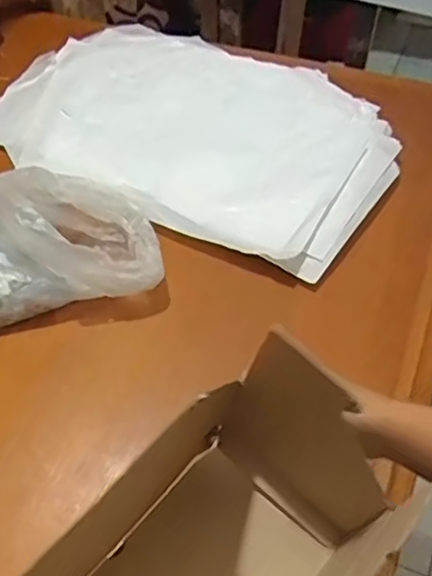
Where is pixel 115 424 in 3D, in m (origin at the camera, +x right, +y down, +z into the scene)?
(-0.099, 0.134, 0.604)

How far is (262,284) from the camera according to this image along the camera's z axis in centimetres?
71.2

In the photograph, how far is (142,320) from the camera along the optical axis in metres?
0.687

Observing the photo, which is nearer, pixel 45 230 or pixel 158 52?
pixel 45 230

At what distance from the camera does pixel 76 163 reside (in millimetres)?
796

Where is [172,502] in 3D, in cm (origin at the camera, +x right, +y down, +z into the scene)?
(-3.8, 19.0, 54.1)

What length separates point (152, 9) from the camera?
1994mm

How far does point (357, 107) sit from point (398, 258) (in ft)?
0.812

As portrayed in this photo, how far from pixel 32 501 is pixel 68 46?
0.693 meters

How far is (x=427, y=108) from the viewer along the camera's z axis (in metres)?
0.881

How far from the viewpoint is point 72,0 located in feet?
3.948

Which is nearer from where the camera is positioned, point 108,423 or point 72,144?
point 108,423

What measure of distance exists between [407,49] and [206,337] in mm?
1978

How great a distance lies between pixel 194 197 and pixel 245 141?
0.113 m

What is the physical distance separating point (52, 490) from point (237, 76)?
630 mm

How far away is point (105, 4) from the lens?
128.6 centimetres

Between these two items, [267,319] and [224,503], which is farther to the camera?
[267,319]

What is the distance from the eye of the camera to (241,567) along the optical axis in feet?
1.712

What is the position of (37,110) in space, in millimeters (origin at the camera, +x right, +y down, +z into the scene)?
(-241, -235, 864)

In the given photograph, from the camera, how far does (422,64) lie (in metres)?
2.391

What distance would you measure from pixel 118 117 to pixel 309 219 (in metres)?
0.299

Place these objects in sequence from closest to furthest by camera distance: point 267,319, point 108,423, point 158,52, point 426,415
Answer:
point 426,415
point 108,423
point 267,319
point 158,52

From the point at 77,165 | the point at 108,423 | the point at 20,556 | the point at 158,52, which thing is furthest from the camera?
the point at 158,52
